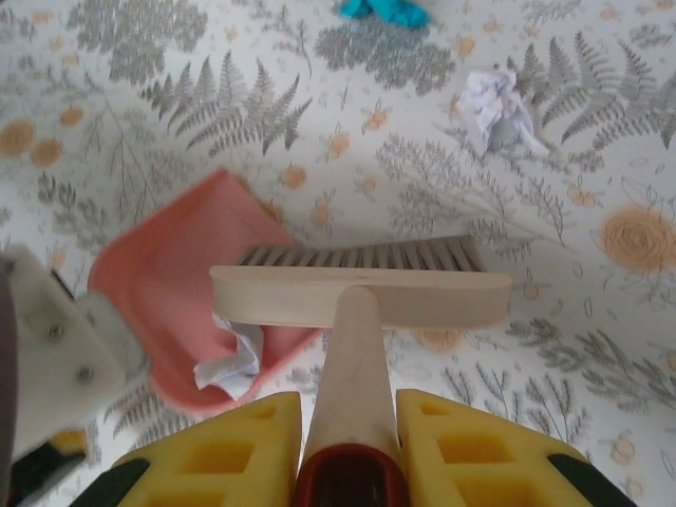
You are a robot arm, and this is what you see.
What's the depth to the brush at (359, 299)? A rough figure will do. 18cm
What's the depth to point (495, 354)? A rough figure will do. 26cm
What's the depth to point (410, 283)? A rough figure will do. 20cm
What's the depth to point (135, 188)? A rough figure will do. 33cm
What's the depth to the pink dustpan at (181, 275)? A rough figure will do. 30cm
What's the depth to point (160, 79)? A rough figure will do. 37cm
